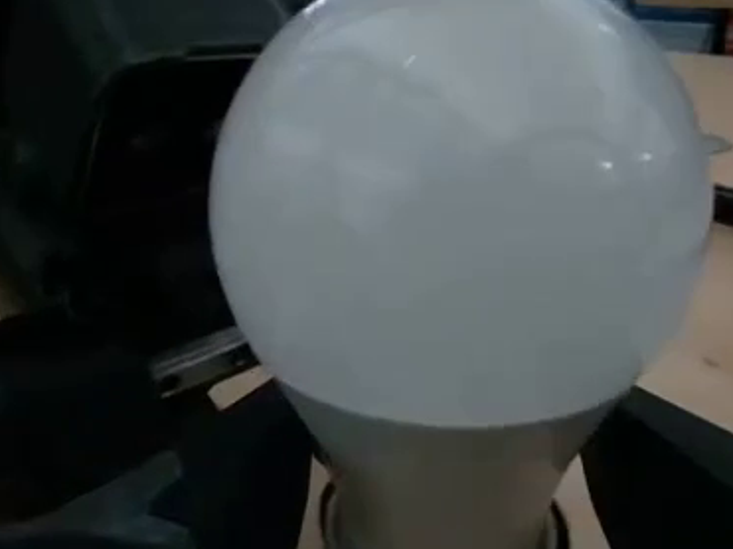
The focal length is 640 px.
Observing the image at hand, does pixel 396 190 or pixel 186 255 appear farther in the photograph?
pixel 186 255

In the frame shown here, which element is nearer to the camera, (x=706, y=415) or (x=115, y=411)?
(x=115, y=411)

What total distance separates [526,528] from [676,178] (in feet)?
0.17

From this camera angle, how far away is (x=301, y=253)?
0.07 m

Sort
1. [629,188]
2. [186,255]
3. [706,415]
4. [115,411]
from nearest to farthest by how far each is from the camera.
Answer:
[629,188] → [115,411] → [186,255] → [706,415]

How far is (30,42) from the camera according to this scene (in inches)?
4.52

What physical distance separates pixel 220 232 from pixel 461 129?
0.097 ft

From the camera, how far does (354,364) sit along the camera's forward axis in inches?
2.61

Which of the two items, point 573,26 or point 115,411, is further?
point 115,411

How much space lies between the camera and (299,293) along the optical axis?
2.63 inches

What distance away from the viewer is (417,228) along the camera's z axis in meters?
0.06

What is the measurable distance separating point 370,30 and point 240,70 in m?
0.06

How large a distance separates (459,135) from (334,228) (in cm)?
1.5

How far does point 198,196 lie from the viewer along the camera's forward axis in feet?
0.46

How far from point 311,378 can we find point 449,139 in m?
0.03

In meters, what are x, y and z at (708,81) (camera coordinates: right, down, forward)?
(0.493, -0.278, 0.914)

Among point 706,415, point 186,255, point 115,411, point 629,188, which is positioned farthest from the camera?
point 706,415

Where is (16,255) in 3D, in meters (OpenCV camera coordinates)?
(-0.074, -0.004, 0.138)

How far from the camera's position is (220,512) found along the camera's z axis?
6.5cm

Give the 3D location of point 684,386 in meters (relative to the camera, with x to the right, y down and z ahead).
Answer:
(0.134, 0.047, 0.265)

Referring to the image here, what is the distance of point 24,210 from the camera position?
134 millimetres

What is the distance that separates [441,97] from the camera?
0.202 ft

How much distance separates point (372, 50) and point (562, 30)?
0.062 ft
